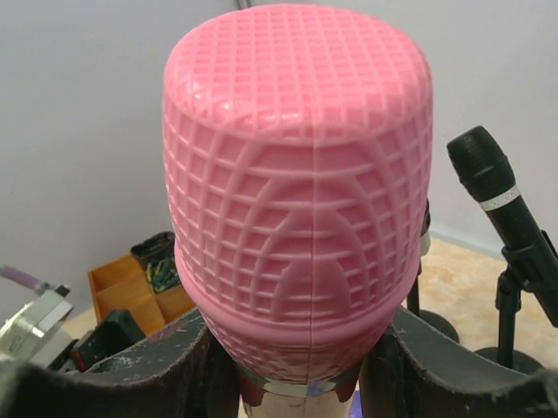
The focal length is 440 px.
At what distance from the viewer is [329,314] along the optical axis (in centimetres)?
6.6

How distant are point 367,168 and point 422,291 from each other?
2.127 ft

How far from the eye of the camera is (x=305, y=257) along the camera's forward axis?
0.06m

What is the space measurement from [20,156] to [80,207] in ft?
0.42

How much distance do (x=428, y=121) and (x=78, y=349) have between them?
384 mm

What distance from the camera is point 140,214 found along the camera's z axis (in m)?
0.88

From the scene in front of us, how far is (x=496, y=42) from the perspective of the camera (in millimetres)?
573

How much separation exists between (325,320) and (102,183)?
82.0 cm

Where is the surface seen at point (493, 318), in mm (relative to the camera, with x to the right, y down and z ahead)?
(299, 152, 578)

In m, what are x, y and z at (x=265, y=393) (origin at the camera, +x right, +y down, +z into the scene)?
(-0.003, 0.040, 0.095)

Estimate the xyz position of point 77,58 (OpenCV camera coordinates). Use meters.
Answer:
(-0.327, -0.246, 0.743)

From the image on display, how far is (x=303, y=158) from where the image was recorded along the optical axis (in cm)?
5.3

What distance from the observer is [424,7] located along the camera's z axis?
0.63m

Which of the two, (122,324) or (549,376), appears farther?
(122,324)

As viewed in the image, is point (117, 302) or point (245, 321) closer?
point (245, 321)

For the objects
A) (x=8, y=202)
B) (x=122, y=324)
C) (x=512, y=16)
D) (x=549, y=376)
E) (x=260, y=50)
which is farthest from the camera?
(x=8, y=202)

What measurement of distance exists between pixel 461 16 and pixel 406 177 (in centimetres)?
64.4

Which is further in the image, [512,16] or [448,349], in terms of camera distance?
[512,16]

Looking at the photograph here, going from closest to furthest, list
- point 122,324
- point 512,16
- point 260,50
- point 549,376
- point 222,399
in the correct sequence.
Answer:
1. point 549,376
2. point 260,50
3. point 222,399
4. point 122,324
5. point 512,16

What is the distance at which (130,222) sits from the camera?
86.7 cm

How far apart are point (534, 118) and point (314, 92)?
63.8 centimetres

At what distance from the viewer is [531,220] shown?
1.215 ft

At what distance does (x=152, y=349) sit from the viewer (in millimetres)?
84
